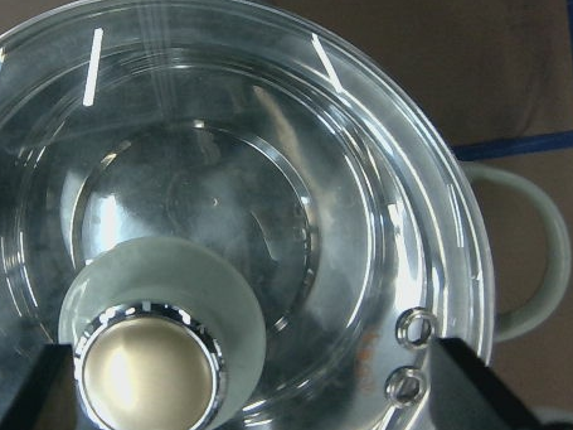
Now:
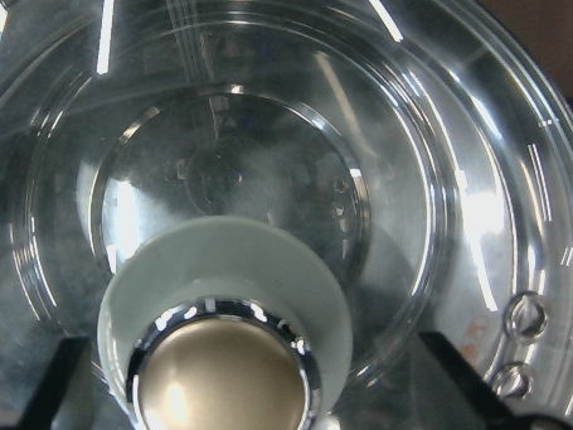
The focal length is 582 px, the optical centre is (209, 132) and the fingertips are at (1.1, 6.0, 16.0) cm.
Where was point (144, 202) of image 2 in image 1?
[121, 221]
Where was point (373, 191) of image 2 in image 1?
[321, 217]
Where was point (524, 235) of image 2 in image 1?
[430, 260]
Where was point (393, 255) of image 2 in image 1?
[340, 275]
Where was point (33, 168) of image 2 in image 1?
[24, 186]
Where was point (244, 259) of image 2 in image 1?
[178, 271]
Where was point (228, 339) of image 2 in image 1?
[158, 335]
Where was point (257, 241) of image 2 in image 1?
[192, 257]
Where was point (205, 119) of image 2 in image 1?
[175, 149]
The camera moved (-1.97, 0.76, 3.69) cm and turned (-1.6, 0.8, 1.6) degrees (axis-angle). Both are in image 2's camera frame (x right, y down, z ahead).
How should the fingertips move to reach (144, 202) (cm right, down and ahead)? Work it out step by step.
Same point in image 1: (121, 221)
Lens distortion: small
Without the rotation = (121, 221) rotated by (1.6, -0.8, -1.6) degrees = (115, 207)
Shift in x = 115 - 144 = -29 px
Pixels from centre = 115 - 209 = -94 px
Depth = (focal length * move right - pixels from centre * move ahead) / shift = (582 * (-1.97) - (-94) * 3.69) / (-29) = (-1146.54 - (-346.86)) / (-29) = -799.68 / (-29) = 27.6 cm
Right of the camera = (x - centre x) * depth / focal length = (144 - 209) * 27.6 / 582 = -3.1 cm
Down from the camera = (y - centre y) * depth / focal length = (202 - 132) * 27.6 / 582 = 3.3 cm
Offset = (right, down, depth) - fingertips = (-3.1, 3.3, 27.6) - (1.1, 6.0, 16.0) = (-4.2, -2.7, 11.6) cm
Between the fingers? no
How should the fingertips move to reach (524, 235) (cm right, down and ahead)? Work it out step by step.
Same point in image 1: (430, 260)
Lens distortion: small
Without the rotation = (430, 260) rotated by (1.6, -0.8, -1.6) degrees = (423, 236)
Shift in x = 423 - 524 = -101 px
Pixels from centre = 423 - 209 = 214 px
Depth = (focal length * move right - pixels from centre * move ahead) / shift = (582 * (-1.97) - 214 * 3.69) / (-101) = (-1146.54 - 789.66) / (-101) = -1936.2 / (-101) = 19.2 cm
Right of the camera = (x - centre x) * depth / focal length = (524 - 209) * 19.2 / 582 = 10.4 cm
Down from the camera = (y - centre y) * depth / focal length = (235 - 132) * 19.2 / 582 = 3.4 cm
Offset = (right, down, depth) - fingertips = (10.4, 3.4, 19.2) - (1.1, 6.0, 16.0) = (9.3, -2.6, 3.2) cm
Between the fingers? no
